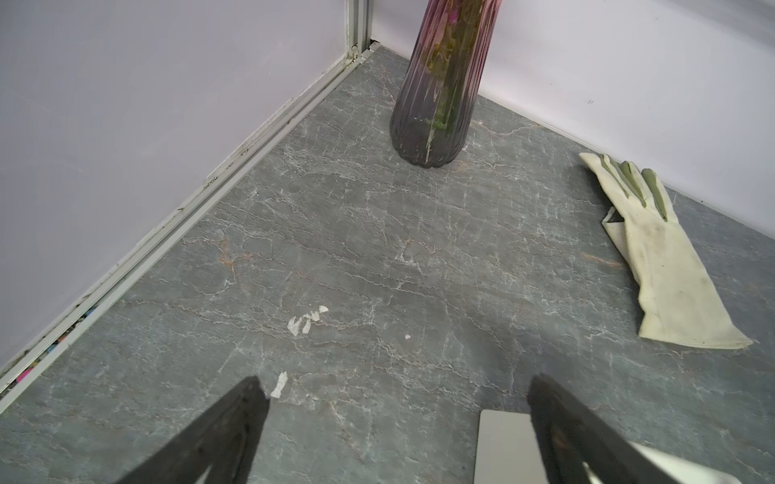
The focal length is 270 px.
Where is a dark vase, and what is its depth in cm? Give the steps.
Location: (437, 98)
Opposite edges: (408, 69), (477, 87)
Size in pixels = √((477 − 408)² + (87 − 69)²) = 71 px
True size ≈ 7.7 cm
Distance = focal length × true size ÷ size in pixels = 270 × 7.7 ÷ 71 = 29.3 cm
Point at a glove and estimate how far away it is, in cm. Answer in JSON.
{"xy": [687, 316], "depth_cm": 31.3}
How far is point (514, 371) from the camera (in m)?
0.267
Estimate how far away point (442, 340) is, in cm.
27.1
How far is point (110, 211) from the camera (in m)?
0.249
